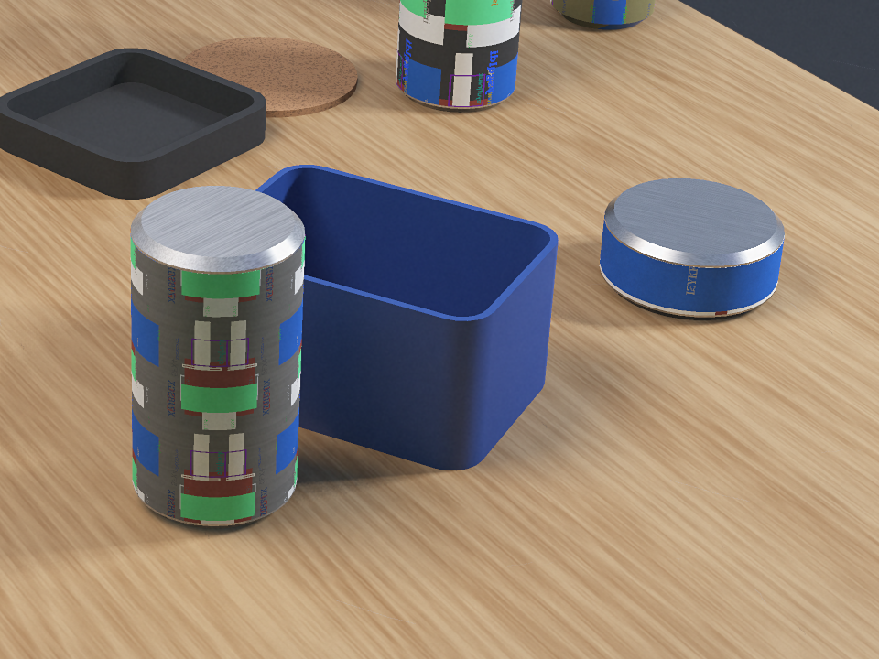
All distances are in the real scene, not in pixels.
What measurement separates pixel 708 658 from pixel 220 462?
200 mm

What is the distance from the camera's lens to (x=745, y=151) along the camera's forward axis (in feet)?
4.133

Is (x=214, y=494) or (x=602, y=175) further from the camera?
(x=602, y=175)

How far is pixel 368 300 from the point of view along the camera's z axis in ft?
3.134

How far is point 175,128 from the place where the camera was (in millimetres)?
1236

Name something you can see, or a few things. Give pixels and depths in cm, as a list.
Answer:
- can (216, 354): 88.8 cm
- coaster (281, 72): 130.2 cm

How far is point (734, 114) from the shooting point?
1299 mm

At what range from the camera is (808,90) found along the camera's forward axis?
133.4cm

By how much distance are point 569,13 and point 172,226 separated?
0.549 meters

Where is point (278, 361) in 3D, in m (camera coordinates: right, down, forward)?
(-0.061, 0.012, 0.903)

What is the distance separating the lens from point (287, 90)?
4.209 ft

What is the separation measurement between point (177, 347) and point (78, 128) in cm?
36.8

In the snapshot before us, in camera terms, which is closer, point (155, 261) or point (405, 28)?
point (155, 261)

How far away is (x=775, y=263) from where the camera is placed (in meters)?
1.103

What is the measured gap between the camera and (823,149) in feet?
4.158

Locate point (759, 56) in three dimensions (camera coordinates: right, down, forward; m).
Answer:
(0.185, -0.158, 1.371)

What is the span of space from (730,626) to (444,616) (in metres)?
0.109

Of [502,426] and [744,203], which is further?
[744,203]
